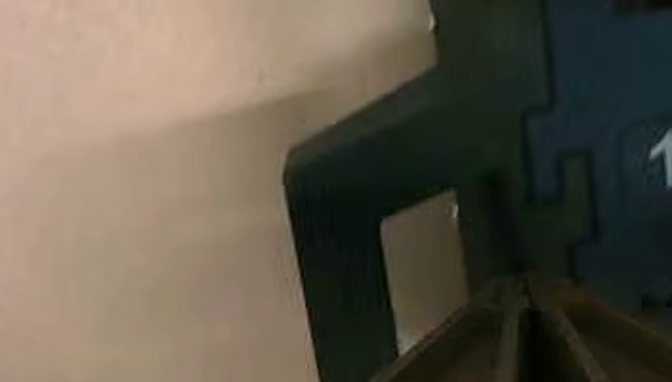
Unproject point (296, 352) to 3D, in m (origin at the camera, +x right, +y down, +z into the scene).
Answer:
(-0.010, 0.046, 0.246)

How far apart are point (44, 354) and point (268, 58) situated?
0.104 meters

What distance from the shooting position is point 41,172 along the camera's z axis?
23.4 centimetres

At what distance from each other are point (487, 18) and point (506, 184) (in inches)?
1.15

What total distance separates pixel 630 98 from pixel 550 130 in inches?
0.61

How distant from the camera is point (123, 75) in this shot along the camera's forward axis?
0.227 metres

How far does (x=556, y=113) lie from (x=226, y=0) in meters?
0.112

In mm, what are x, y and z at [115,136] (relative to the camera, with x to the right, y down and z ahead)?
(-57, -15, 231)

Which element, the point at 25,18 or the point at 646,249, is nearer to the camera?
the point at 646,249

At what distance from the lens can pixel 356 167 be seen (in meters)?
0.145

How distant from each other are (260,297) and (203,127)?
5.1cm

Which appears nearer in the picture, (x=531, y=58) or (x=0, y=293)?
(x=531, y=58)

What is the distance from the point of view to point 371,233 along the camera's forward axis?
0.483 ft

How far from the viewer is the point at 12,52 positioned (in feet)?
0.745

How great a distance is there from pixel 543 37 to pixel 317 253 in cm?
5.4

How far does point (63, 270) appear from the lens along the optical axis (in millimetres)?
241

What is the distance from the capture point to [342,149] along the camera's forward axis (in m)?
0.144

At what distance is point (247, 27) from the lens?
8.81 inches

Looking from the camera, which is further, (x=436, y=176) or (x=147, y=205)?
(x=147, y=205)

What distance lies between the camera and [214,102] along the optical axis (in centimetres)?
22.9

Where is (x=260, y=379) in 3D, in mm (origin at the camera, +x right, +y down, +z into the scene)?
(-20, 54, 248)
